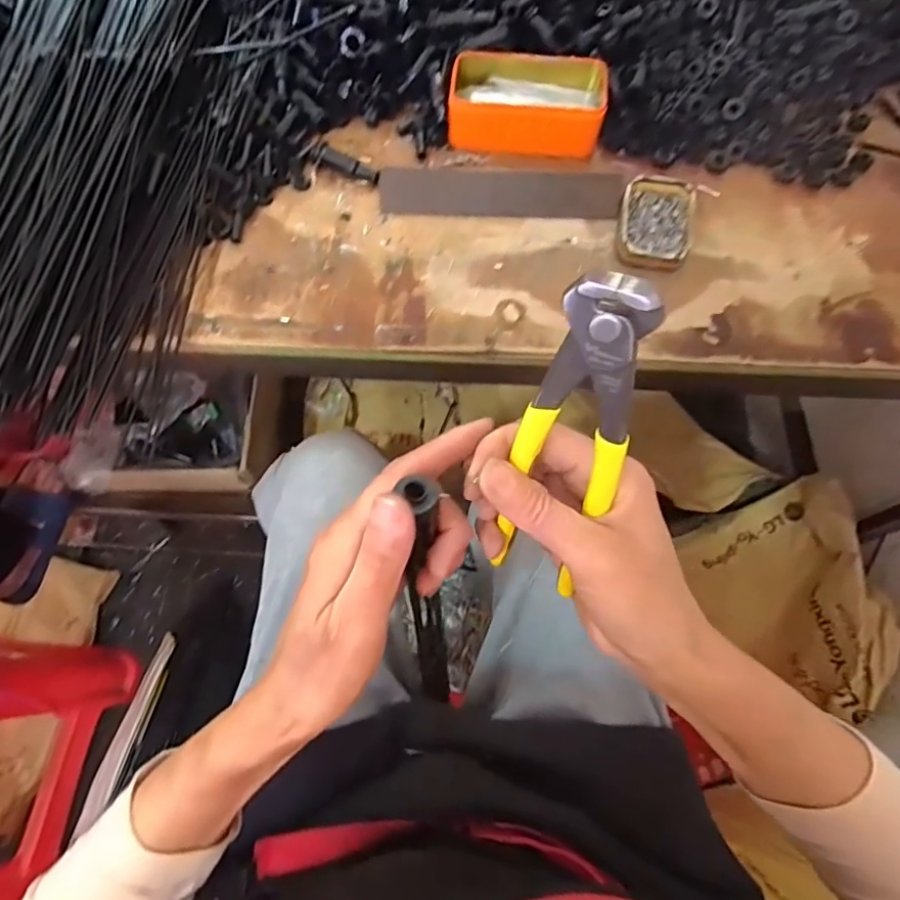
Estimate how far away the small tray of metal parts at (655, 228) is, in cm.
50.4
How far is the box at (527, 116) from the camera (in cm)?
55.4
